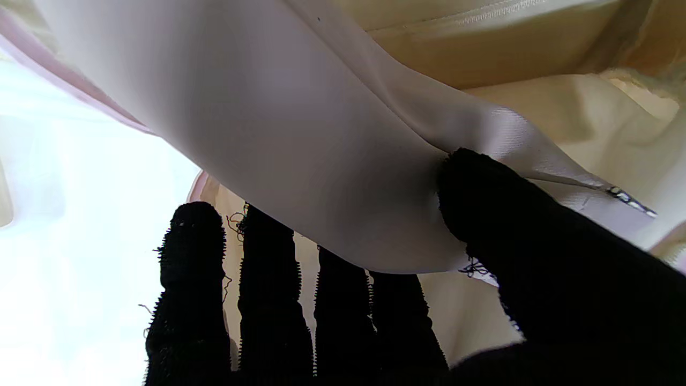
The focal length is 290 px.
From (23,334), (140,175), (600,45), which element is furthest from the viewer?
(140,175)

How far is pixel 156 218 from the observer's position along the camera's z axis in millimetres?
445

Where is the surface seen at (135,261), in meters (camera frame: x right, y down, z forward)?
(-0.285, 0.097, 0.411)

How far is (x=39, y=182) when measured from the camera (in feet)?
1.05

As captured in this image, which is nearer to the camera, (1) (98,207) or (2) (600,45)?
(2) (600,45)

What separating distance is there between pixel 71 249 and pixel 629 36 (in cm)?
57.0

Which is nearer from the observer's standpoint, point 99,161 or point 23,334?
point 23,334

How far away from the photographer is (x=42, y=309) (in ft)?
1.03

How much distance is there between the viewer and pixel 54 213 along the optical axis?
13.06 inches

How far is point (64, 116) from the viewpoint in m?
0.35

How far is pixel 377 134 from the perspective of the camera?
10.0 cm

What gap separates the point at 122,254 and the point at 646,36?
1.892 feet

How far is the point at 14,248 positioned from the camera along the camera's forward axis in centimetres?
29.8

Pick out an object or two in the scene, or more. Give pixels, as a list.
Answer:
- pouch (300, 140)

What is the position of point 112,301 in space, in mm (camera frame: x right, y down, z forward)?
(-294, 142, 379)

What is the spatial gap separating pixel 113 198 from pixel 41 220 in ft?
0.26

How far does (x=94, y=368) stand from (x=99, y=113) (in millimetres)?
323

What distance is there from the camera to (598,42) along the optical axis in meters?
0.21
